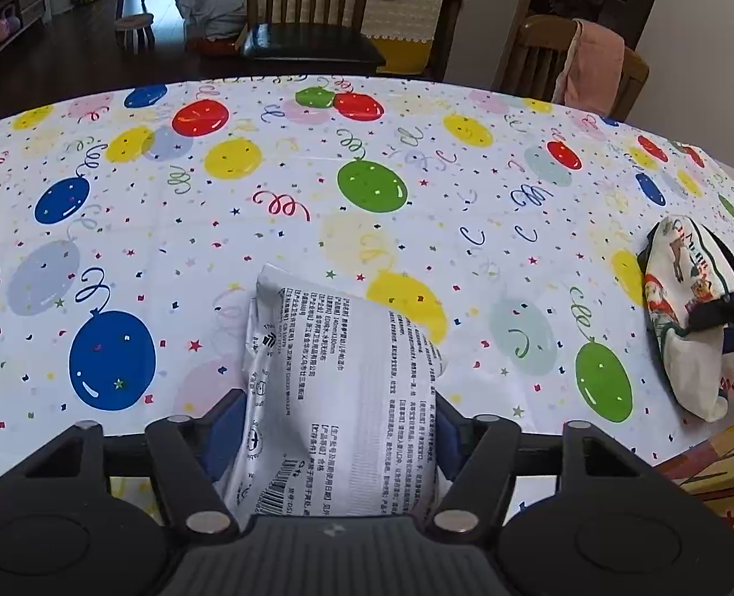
Which one is closer to the lens, pixel (542, 272) or pixel (644, 466), in this image?
Pixel (644, 466).
What is the distance between pixel (533, 7) and pixel (542, 272), measured point to point in centimeters?
330.2 centimeters.
Which would the camera see as farther away: pixel (13, 243) or pixel (617, 526)?
Pixel (13, 243).
Can you estimate how far pixel (13, 243) is from pixel (644, 466) in centimeters?
29.7 centimeters.
In the actual world, pixel (152, 50) is how far from pixel (239, 194) in centimeters?
252.3 centimeters.
ok so pixel (533, 7) and pixel (152, 50), which one is further away from the camera in this shot
Pixel (533, 7).
